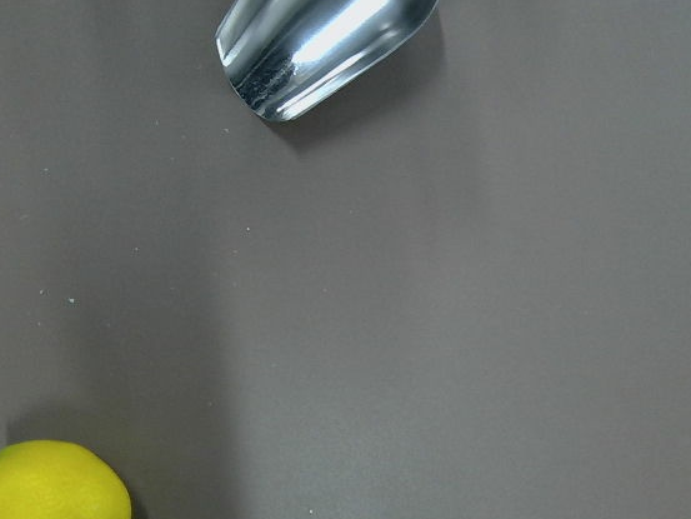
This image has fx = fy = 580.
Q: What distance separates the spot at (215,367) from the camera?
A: Close to 356 mm.
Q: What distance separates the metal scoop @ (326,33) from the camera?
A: Close to 335 mm.
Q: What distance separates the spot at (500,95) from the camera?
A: Close to 356 mm.
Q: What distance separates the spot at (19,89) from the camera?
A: Close to 354 mm.
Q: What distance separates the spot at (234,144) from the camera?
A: Close to 355 mm.
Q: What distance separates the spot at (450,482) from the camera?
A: Close to 358 mm.
